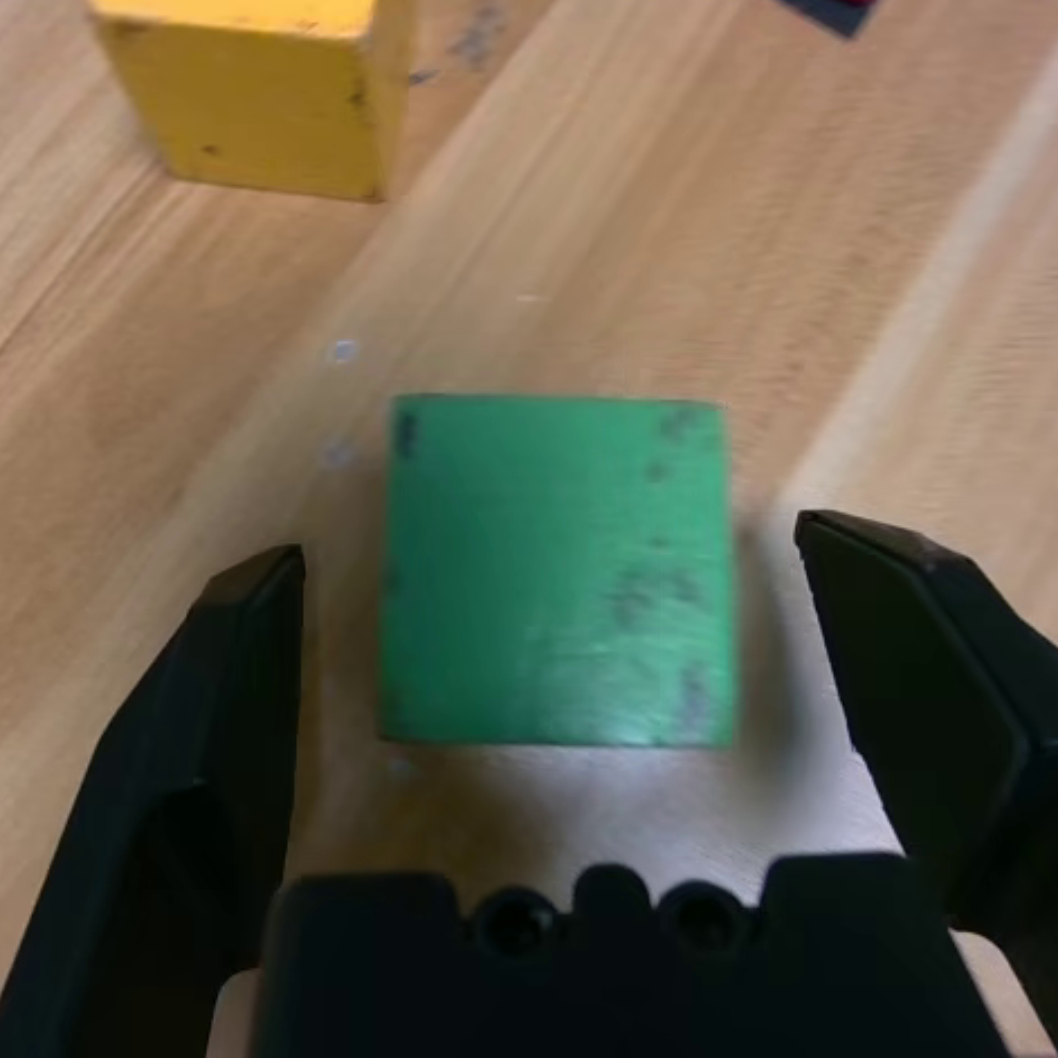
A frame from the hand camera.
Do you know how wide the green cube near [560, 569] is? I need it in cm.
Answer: Roughly 4.2 cm.
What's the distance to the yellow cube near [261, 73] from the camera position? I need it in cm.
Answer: Roughly 12.4 cm.
